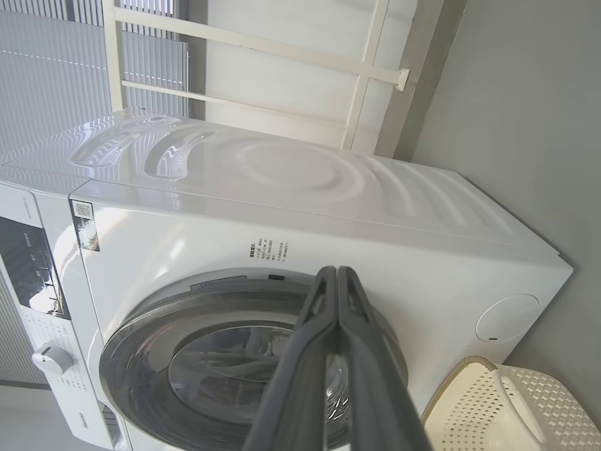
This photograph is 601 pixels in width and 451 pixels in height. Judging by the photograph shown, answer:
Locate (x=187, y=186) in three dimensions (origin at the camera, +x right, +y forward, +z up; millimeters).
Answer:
(-147, 412, 51)

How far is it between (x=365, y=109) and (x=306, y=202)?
0.810 m

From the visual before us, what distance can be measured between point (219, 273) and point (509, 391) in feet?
1.335

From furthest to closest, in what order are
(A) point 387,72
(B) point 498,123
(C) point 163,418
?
(A) point 387,72 > (B) point 498,123 > (C) point 163,418

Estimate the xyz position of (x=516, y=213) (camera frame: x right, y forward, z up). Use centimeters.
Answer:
(41.1, 54.2, 2.2)

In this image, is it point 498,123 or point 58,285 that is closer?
point 58,285

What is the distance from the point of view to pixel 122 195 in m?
0.369

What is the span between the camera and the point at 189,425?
534mm

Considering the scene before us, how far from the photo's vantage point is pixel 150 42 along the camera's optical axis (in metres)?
1.007

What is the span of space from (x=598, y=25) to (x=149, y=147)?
28.54 inches

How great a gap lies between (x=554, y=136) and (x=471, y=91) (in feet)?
1.027

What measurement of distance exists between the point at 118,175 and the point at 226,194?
138 millimetres

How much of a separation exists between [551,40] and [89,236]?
0.787 meters

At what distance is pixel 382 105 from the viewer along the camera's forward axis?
42.67 inches

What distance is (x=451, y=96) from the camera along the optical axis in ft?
2.660

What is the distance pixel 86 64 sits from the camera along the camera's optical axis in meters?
1.052

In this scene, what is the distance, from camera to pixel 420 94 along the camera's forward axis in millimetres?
903

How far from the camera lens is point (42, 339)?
0.478 metres

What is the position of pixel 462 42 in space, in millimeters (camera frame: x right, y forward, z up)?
(442, 781, 501)

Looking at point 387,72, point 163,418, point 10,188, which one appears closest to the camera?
point 10,188

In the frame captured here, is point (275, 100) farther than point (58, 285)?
Yes

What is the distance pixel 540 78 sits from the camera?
513mm
